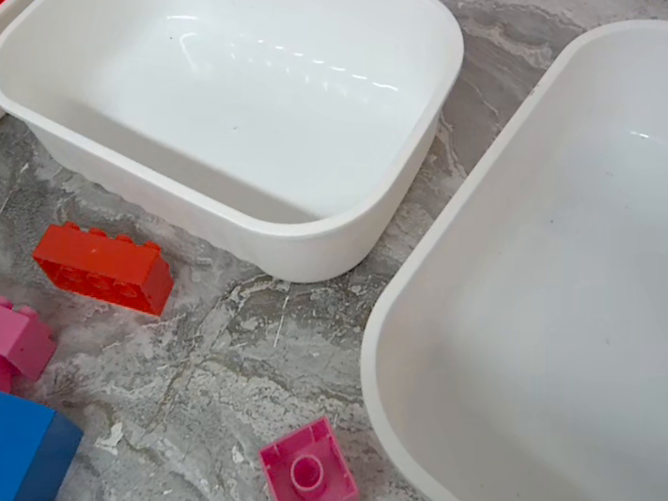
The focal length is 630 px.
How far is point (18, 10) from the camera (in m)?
0.380
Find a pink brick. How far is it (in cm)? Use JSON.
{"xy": [4, 328], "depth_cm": 29.7}
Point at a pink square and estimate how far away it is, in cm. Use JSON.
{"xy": [304, 465], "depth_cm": 25.9}
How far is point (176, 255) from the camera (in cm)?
34.5
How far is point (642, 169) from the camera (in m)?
0.333
